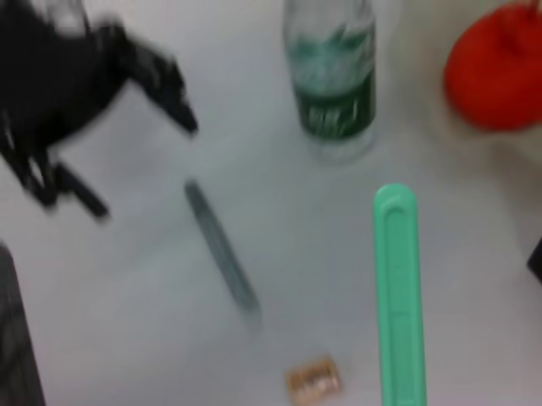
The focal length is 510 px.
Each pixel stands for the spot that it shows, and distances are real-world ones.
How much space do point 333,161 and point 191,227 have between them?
0.399 feet

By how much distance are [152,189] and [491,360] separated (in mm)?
278

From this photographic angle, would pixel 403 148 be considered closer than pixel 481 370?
No

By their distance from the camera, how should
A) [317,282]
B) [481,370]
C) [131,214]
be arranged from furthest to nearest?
[131,214] > [317,282] > [481,370]

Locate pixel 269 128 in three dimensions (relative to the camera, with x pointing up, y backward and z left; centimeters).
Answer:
(6.4, -42.8, 0.6)

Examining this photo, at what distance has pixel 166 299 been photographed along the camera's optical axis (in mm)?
376

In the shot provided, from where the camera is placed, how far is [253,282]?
36.8cm

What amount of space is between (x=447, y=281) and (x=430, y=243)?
0.095ft

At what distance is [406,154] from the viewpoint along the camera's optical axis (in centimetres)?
39.3

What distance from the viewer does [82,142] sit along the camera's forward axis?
45.7cm

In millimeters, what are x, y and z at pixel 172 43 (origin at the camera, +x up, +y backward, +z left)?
(154, -493, 100)

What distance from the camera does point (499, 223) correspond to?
35.6 cm

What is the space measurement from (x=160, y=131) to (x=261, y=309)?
0.19m

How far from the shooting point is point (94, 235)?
411mm

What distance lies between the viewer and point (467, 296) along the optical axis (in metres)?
0.34

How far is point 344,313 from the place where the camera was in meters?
0.35

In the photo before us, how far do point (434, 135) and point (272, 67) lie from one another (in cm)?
15.5

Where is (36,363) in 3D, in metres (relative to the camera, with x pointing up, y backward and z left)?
(-0.115, -0.372, 0.172)

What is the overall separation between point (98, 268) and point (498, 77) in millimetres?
322

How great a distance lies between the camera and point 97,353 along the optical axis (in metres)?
0.37

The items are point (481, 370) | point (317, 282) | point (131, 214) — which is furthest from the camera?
point (131, 214)

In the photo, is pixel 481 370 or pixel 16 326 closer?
pixel 481 370
